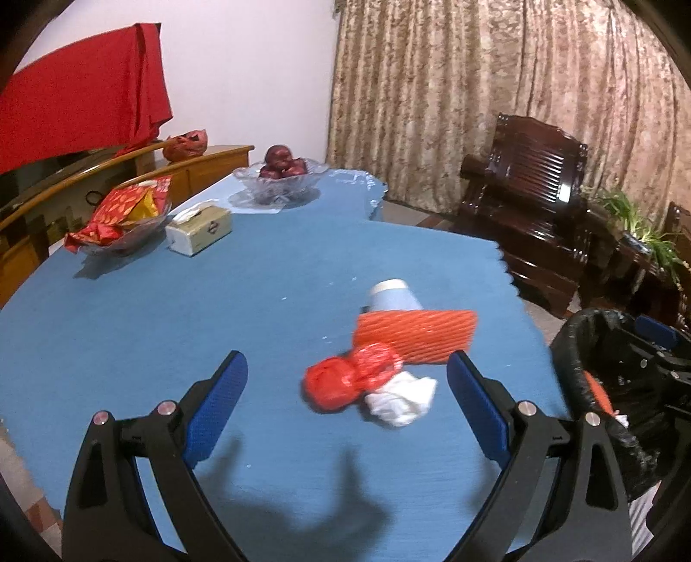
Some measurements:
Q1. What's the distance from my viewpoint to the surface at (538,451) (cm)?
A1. I'd estimate 4.7 centimeters.

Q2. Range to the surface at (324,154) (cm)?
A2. 245.7 centimeters or so.

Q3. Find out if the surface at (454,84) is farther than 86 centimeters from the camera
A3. Yes

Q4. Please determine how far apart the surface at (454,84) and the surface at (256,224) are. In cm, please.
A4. Roughly 204.4 centimeters in a straight line.

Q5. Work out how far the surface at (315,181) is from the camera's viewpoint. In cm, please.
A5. Roughly 67.2 centimeters from the viewpoint.

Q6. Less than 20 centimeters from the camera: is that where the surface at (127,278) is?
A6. No

